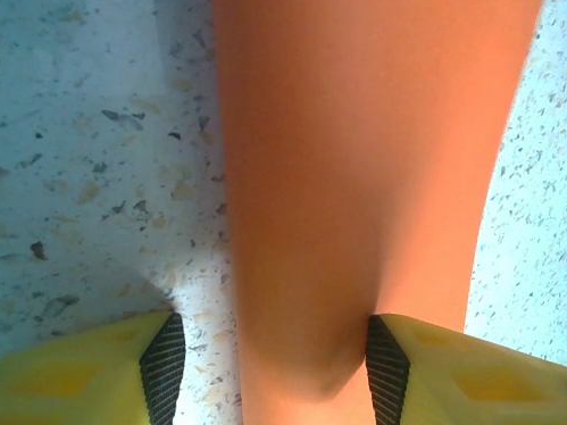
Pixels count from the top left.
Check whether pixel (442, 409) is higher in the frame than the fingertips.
No.
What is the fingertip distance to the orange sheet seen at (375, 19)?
Around 64 mm to the orange sheet seen at (375, 19).
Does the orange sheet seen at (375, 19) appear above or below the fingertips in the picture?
The orange sheet seen at (375, 19) appears above the fingertips in the picture.
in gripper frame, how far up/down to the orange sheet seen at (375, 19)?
The up/down move of the end effector in its own frame that lines it up with the orange sheet seen at (375, 19) is 62 mm up.
